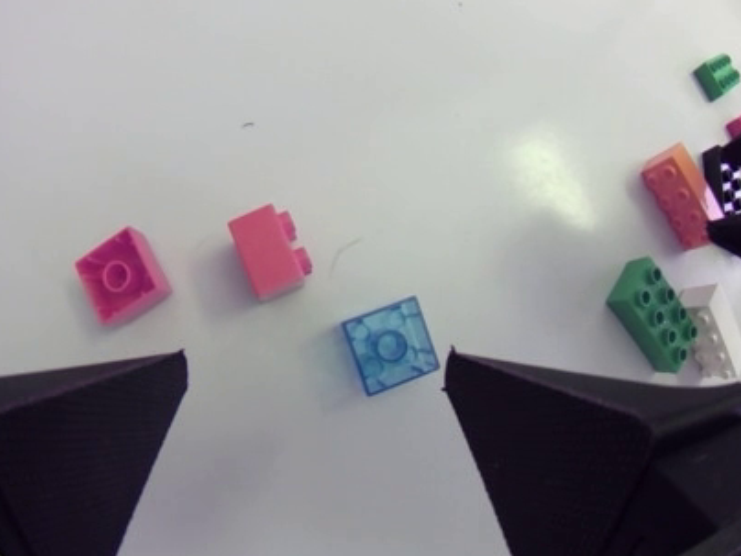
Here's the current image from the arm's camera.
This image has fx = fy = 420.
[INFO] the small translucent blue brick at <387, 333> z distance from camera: 159 mm
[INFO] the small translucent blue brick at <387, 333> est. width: 31 mm
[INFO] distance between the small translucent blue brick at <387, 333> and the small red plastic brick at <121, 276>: 115 mm
